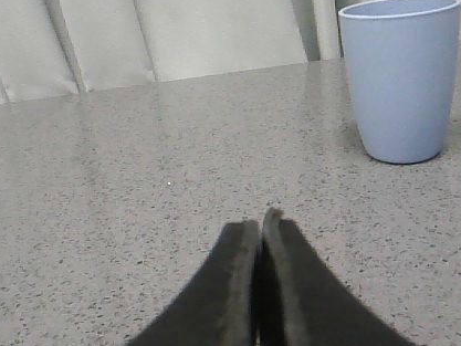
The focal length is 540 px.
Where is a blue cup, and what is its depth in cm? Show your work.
Pixel: (401, 41)
Edges: (348, 79), (453, 79)
Size in the image = 453 - 348 = 105 px
True size ≈ 6.8 cm
Distance = focal length × true size / size in the image = 540 × 6.8 / 105 = 35.0 cm
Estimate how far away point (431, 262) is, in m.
0.270
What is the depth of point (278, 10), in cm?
66.5
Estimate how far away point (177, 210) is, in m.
0.353
